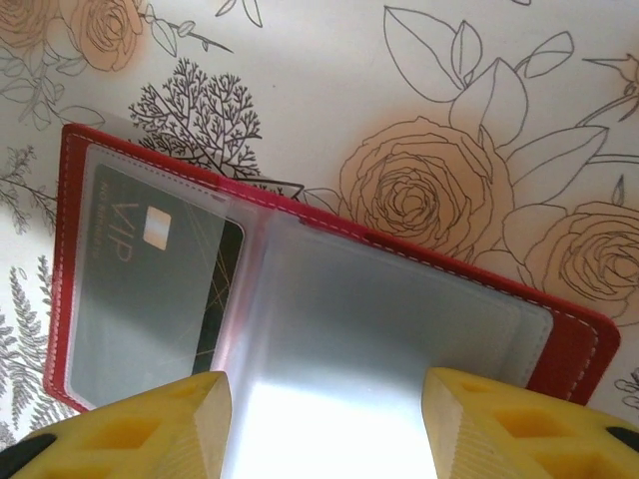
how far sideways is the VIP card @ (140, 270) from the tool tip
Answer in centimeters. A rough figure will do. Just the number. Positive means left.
6
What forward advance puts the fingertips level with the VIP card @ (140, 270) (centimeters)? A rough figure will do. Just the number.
3
